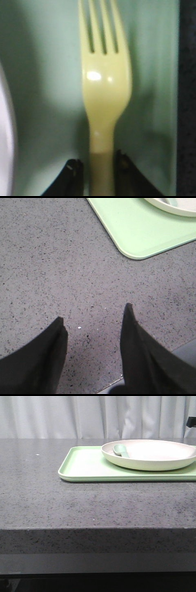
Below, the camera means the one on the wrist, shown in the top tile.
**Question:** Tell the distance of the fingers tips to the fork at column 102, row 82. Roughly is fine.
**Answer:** Roughly 5 centimetres.

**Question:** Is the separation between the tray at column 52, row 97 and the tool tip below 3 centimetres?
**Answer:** No.

